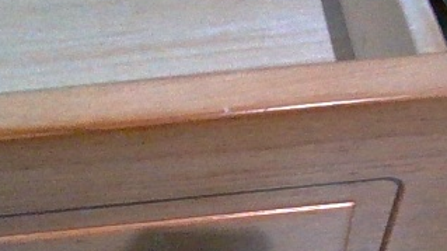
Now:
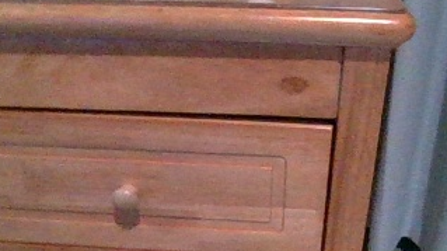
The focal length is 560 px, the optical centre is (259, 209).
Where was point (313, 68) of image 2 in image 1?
out of view
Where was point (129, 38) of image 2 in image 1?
out of view
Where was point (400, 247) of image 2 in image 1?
out of view
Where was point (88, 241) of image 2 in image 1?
out of view
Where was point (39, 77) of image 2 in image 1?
out of view
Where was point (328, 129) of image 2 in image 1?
out of view
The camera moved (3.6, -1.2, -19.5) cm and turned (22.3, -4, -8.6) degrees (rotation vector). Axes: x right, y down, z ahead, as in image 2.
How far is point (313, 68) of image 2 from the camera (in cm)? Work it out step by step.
In image 1: out of view, so can't triangulate
Estimated depth: about 45.5 cm
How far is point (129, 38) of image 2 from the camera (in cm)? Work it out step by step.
In image 1: out of view, so can't triangulate
Estimated depth: about 45.1 cm
